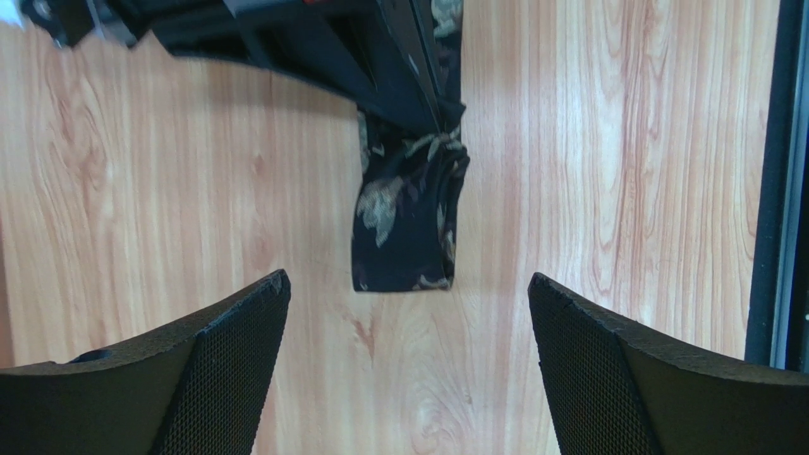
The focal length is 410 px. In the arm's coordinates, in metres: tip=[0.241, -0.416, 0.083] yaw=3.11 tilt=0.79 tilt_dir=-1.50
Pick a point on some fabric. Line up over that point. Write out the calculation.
Fabric: pixel (414, 166)
Where the gripper would land: (420, 261)
Gap right in the image: about -0.003 m
Gap up in the image: about 0.045 m
Image right, in the arm's axes = (cos(yaw), sin(yaw)) = (cos(3.11), sin(3.11)) = (-1.000, 0.032)
Image up, in the arm's axes = (-sin(yaw), cos(yaw)) = (-0.032, -1.000)
Move = gap right * image right + gap up * image up = -0.003 * (-1.000, 0.032) + 0.045 * (-0.032, -1.000) = (0.002, -0.045) m
Goal = tip + move = (0.241, -0.416) + (0.002, -0.045) = (0.243, -0.461) m
Length of the move = sqrt(0.002^2 + (-0.045)^2) = 0.045 m
Lined up already (within 0.02 m)? 0.045 >= 0.02, so no
